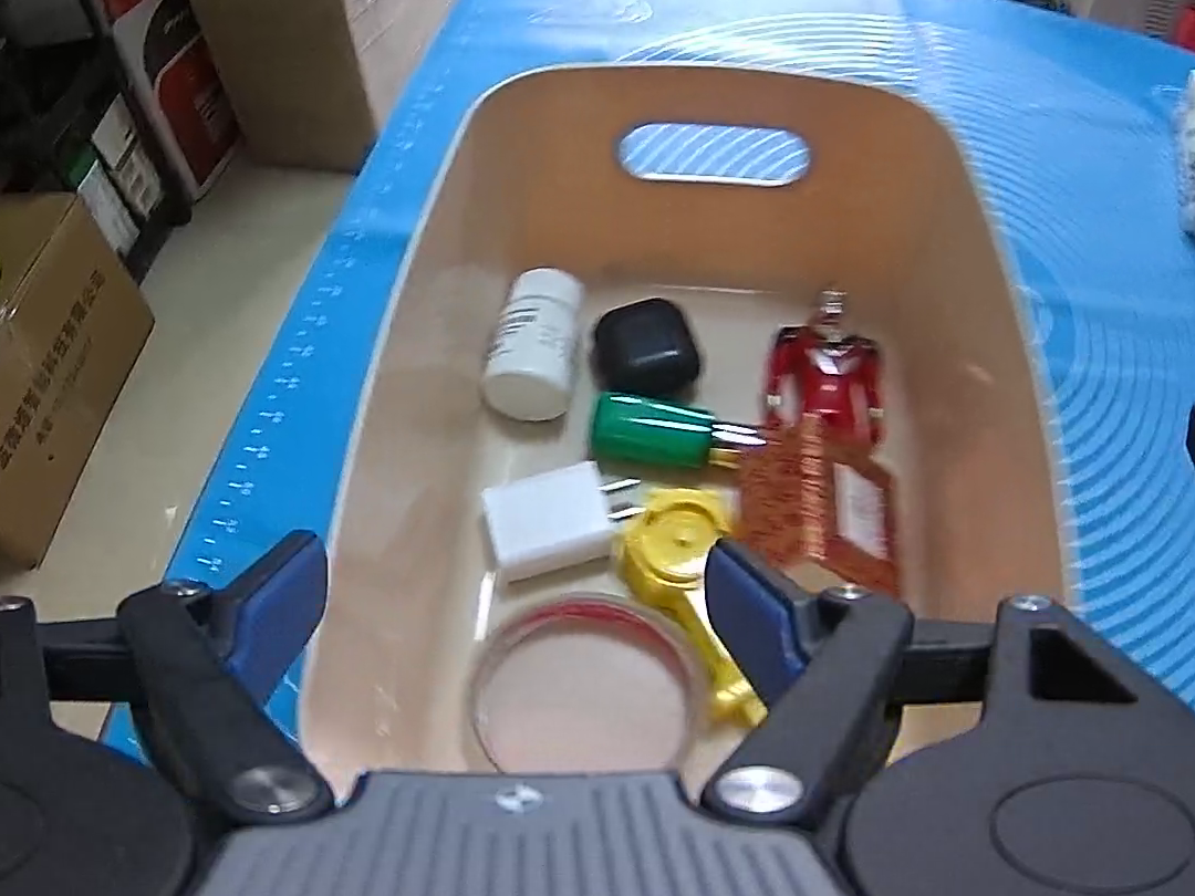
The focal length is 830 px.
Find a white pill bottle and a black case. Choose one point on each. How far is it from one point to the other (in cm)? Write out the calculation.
White pill bottle: at (537, 345), depth ≈ 35.0 cm
Black case: at (647, 351), depth ≈ 35.6 cm
Difference across the image ≈ 4.8 cm
Depth difference = 35.6 − 35.0 = 0.6 cm
Straight-line distance = √(difference across the image² + depth difference²) = √(4.8² + 0.6²) = 4.8 cm
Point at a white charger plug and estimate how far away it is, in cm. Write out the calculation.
Pixel: (552, 522)
Edge pixels: (552, 470), (576, 563)
Span in pixels = √((576 − 552)² + (563 − 470)²) = 96 px
Actual span ≈ 3.8 cm
Depth = focal length × actual span / span in pixels = 830 × 3.8 / 96 = 32.9 cm
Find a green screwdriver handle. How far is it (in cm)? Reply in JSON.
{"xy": [647, 434], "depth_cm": 32.9}
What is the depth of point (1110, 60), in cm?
50.3
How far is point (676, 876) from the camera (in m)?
0.049
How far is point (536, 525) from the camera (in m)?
0.314
